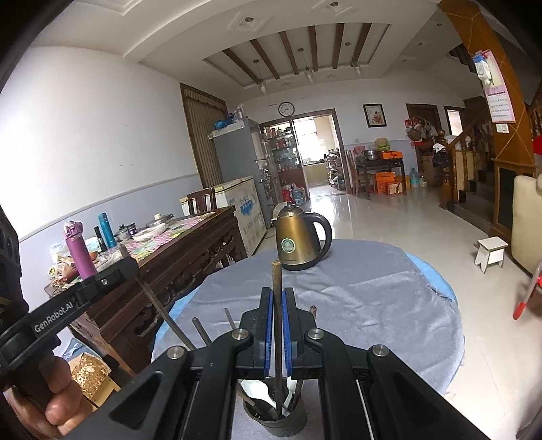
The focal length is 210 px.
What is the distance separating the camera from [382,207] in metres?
3.087

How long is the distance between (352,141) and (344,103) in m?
0.942

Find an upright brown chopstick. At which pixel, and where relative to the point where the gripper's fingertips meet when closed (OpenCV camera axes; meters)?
[276,274], offset (0.000, -0.014, 0.002)

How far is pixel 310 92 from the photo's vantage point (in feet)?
12.602

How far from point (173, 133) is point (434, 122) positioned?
5.535m

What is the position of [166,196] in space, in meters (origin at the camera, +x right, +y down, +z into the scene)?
(-1.145, -0.453, 1.964)

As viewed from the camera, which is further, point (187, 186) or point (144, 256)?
point (187, 186)

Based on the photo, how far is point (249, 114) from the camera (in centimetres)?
430.4

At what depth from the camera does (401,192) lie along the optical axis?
365.6 cm

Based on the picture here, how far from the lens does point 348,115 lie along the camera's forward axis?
3.897 meters

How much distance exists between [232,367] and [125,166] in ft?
6.600

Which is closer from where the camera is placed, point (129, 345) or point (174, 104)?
point (129, 345)

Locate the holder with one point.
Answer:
(276, 423)

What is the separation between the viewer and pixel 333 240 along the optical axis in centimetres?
88.9

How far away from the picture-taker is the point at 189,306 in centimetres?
64.1

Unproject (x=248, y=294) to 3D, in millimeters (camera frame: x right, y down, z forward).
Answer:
(-84, 180, 650)

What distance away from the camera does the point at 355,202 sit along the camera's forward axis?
143.54 inches

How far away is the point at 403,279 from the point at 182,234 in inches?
32.32

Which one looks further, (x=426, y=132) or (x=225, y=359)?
(x=426, y=132)
